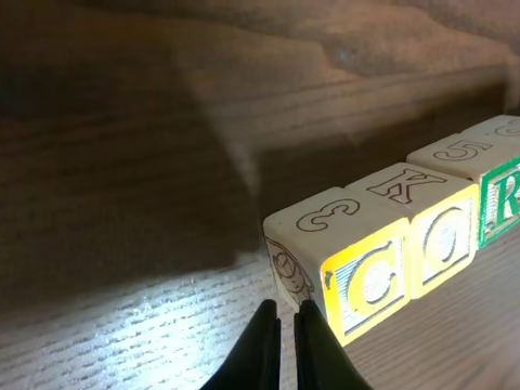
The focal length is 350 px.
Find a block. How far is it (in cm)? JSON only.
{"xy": [440, 196], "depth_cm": 10.1}
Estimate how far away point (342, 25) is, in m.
0.101
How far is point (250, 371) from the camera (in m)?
0.062
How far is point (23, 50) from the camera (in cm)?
6.8
